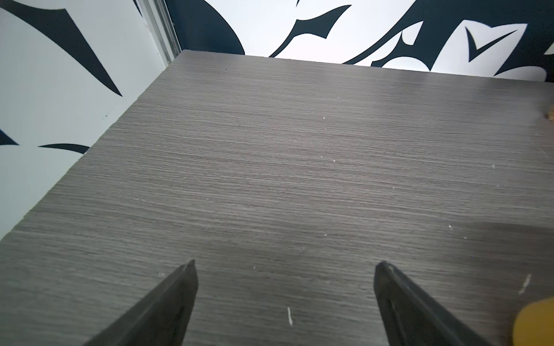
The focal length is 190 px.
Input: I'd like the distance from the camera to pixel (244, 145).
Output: Maybe 23.8 cm.
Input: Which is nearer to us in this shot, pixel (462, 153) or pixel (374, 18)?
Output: pixel (462, 153)
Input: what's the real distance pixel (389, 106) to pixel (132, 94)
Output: About 43.5 cm.
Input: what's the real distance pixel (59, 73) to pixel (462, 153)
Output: They're about 52.4 cm apart.
